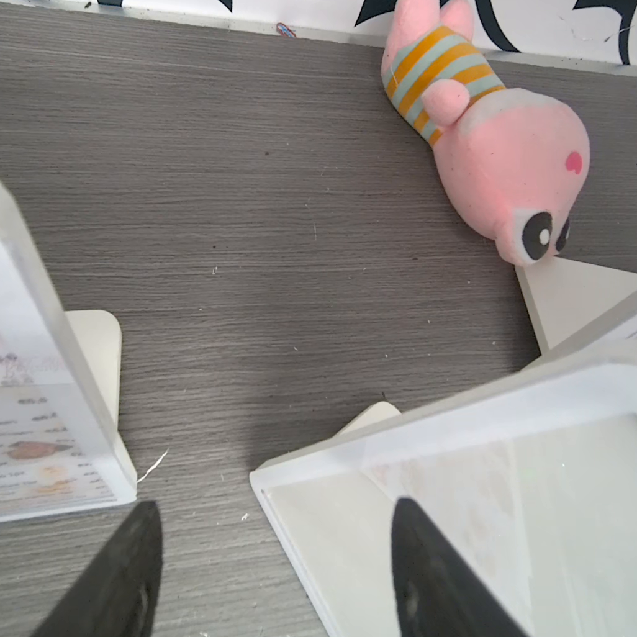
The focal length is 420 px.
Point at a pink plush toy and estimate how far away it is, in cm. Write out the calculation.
Pixel: (508, 138)
Opposite edges: (390, 31), (568, 217)
Apparent size = √((568 - 390)² + (217 - 31)²) = 257 px
Physical size ≈ 18.3 cm
Depth = focal length · physical size / apparent size = 420 · 18.3 / 257 = 29.9 cm
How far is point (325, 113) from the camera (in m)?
0.355
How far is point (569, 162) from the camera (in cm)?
27.6
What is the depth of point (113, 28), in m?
0.343
